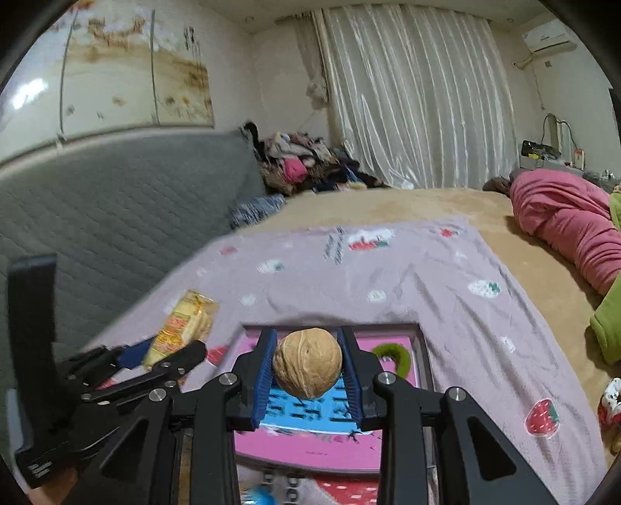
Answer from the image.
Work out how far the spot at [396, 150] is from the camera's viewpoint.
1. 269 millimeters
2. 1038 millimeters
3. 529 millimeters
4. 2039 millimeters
4

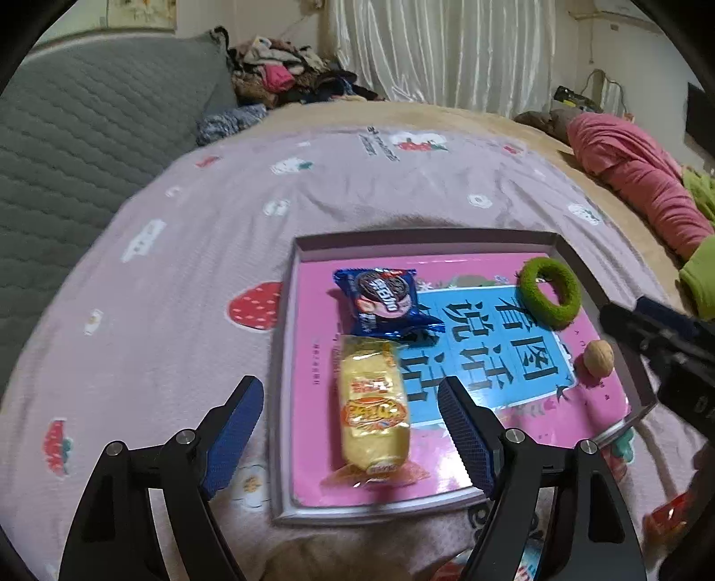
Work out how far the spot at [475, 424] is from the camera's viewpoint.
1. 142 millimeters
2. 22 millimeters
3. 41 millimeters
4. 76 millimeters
4

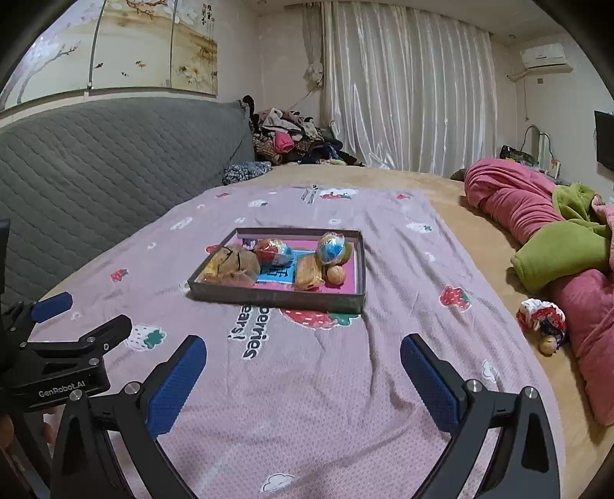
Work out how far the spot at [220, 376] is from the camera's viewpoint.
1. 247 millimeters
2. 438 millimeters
1

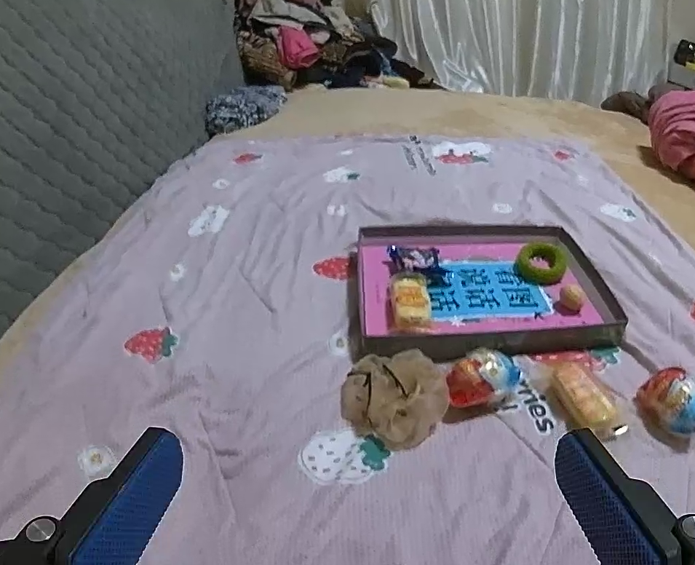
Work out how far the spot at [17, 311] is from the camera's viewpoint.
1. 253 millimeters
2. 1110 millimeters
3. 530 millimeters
3

